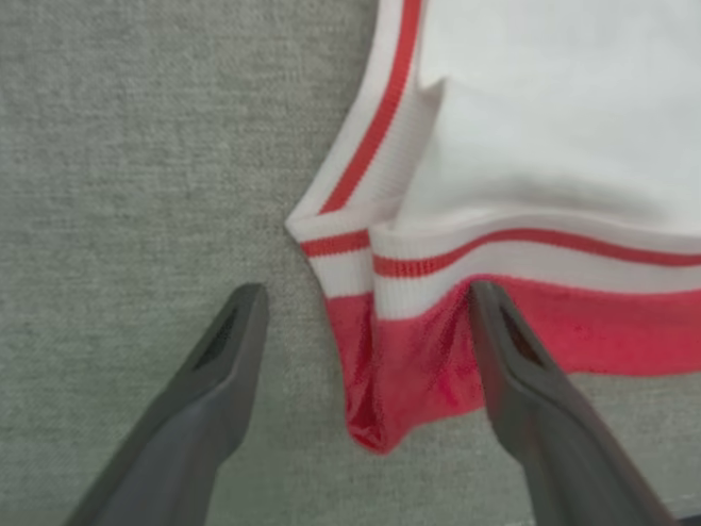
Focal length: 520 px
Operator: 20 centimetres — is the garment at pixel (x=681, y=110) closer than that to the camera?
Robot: yes
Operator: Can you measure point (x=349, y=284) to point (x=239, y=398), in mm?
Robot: It's about 32 millimetres.
